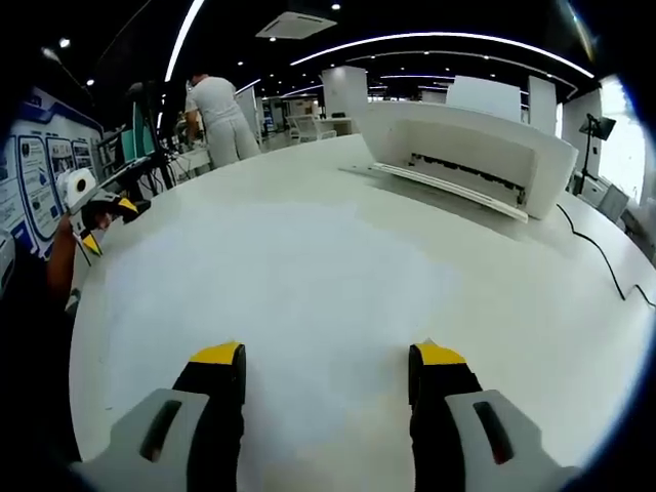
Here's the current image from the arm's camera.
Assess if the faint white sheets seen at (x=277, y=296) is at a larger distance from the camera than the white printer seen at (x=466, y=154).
No
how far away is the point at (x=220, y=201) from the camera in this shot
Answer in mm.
361 mm
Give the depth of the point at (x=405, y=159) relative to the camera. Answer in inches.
15.7 in
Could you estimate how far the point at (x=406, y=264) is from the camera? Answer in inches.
7.3 in
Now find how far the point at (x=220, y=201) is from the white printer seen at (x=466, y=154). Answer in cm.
45.7 cm
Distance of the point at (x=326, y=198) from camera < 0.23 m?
No
